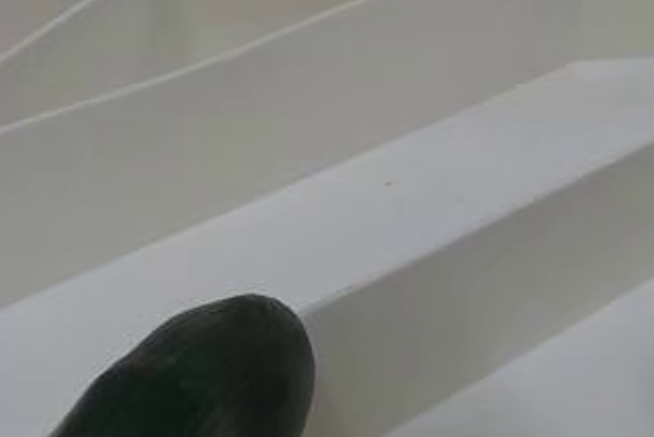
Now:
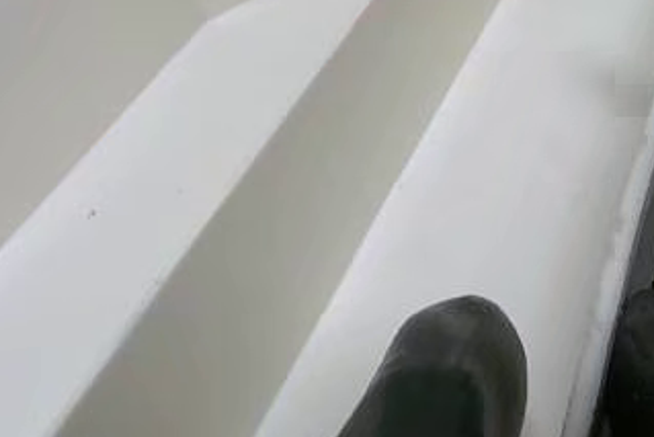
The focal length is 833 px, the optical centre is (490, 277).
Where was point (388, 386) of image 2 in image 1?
on the gripper
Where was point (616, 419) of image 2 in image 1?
on the gripper
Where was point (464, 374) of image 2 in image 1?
on the gripper
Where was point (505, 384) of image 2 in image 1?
on the gripper
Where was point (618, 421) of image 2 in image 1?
on the gripper
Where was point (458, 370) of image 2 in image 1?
on the gripper
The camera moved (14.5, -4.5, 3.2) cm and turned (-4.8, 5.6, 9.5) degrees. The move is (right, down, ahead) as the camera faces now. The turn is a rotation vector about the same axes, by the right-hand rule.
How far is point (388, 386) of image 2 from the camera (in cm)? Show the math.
Match in image 1: it moves with the camera, so can't triangulate
Depth by eye ≈ 7.2 cm
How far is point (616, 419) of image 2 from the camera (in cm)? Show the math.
Match in image 1: it moves with the camera, so can't triangulate
Depth by eye ≈ 9.0 cm
